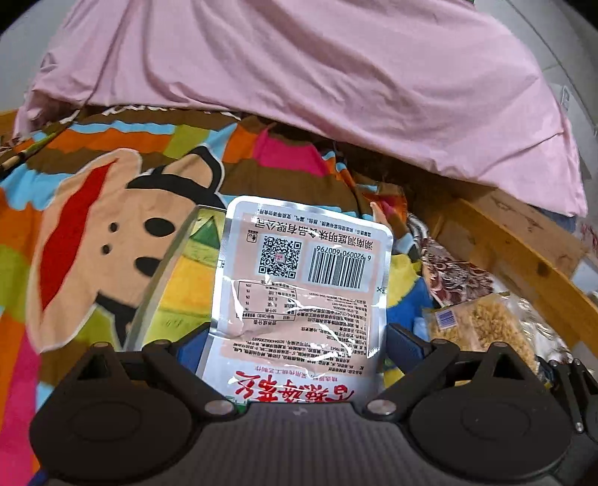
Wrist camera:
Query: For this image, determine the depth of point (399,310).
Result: About 0.389 metres.
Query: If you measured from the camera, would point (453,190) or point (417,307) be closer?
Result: Point (417,307).
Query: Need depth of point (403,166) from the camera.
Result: About 0.759 metres.
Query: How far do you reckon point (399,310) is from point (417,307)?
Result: About 0.028 metres.
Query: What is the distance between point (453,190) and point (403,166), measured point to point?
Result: About 0.207 metres.
